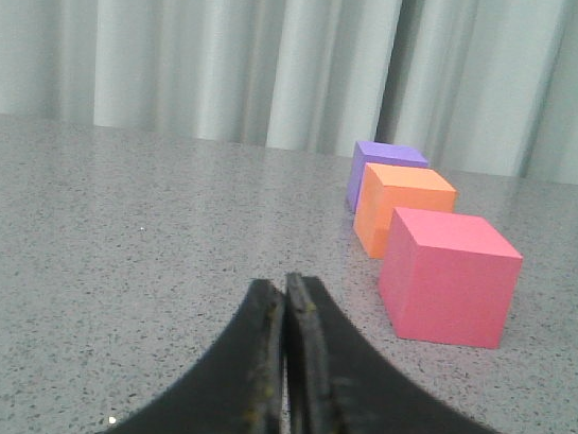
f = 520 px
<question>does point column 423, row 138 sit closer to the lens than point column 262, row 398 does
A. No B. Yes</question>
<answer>A. No</answer>
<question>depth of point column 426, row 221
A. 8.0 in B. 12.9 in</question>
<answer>B. 12.9 in</answer>
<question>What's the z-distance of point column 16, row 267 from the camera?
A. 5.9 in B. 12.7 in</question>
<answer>B. 12.7 in</answer>
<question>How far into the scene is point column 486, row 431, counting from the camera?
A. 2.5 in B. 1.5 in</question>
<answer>A. 2.5 in</answer>
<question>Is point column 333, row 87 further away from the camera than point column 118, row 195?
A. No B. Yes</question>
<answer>B. Yes</answer>
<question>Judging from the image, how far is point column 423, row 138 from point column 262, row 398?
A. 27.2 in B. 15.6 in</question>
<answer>A. 27.2 in</answer>
